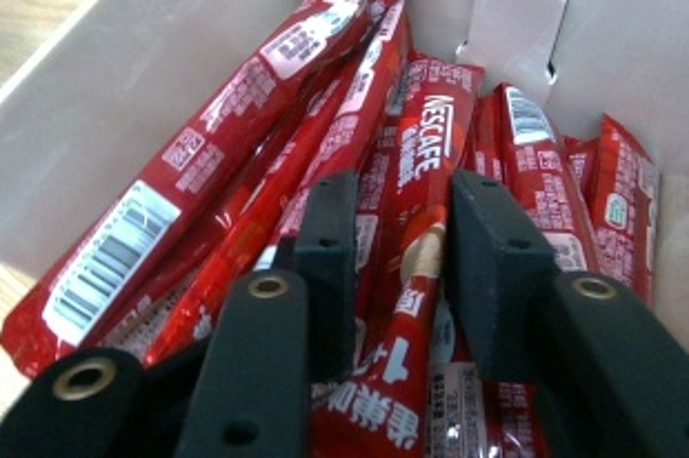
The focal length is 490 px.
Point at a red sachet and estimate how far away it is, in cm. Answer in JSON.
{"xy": [92, 279], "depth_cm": 9.7}
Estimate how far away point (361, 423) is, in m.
0.070
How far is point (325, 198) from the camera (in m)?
0.086
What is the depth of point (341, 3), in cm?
13.3
